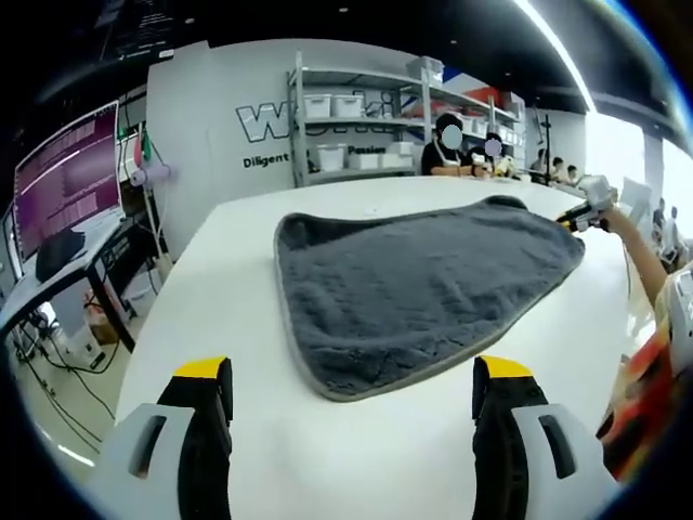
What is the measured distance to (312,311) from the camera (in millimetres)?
223

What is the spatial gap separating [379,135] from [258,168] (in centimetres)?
164.5

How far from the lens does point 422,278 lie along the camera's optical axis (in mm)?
268

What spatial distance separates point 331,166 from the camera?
2.267 metres

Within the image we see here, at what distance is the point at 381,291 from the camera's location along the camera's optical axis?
0.250 metres

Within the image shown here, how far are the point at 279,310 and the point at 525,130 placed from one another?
5.808 meters

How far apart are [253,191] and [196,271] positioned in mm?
2382

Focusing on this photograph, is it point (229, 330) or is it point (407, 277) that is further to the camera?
point (407, 277)

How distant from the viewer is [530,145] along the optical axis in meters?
3.670

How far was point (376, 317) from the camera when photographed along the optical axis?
211mm

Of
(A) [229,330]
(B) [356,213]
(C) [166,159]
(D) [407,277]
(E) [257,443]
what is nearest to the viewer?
(E) [257,443]

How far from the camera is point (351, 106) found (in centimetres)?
191.5

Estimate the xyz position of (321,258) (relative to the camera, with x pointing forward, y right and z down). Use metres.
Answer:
(0.330, -0.043, -0.003)

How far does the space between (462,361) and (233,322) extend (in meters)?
0.233

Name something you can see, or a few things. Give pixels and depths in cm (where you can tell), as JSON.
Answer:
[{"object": "white table", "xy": [217, 291], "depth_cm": 27.9}, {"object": "grey plush towel", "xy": [422, 287], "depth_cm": 25.0}, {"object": "monitor", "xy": [65, 173]}]

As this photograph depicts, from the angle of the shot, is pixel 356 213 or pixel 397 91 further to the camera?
pixel 397 91

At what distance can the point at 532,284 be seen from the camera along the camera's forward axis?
22.6cm

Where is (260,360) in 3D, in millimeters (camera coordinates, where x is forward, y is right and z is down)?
(178, -80, 88)
